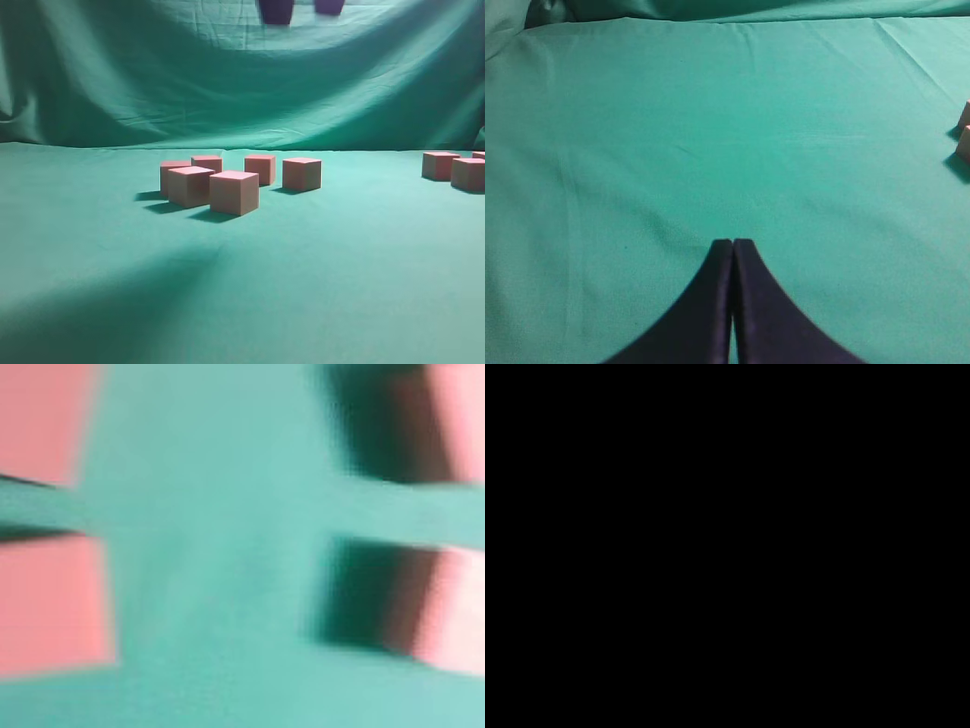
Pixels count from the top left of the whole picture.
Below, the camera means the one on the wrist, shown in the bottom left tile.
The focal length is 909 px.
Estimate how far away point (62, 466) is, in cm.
21.4
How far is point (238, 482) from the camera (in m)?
0.254
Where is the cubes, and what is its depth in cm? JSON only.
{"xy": [34, 604], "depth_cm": 21.7}
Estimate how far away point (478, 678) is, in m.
0.289
